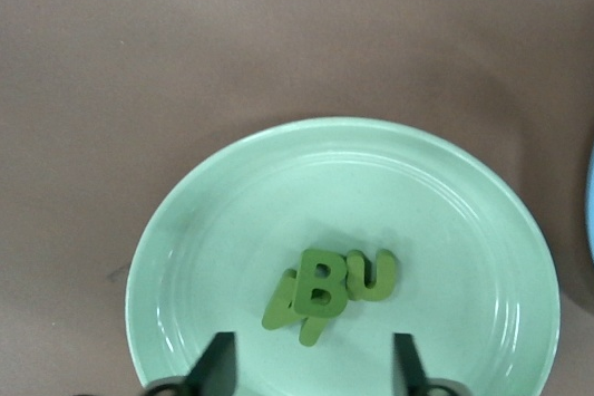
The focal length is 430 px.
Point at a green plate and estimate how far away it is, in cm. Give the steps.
Pixel: (330, 184)
Edges: (138, 375), (526, 209)
Apparent span = √((526 - 138)² + (375 - 209)²) = 422 px
Physical span ≈ 19.1 cm
Depth = focal length × physical span / apparent span = 430 × 19.1 / 422 = 19.5 cm
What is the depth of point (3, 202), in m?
0.210
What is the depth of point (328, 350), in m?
0.223
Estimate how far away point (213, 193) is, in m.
0.189
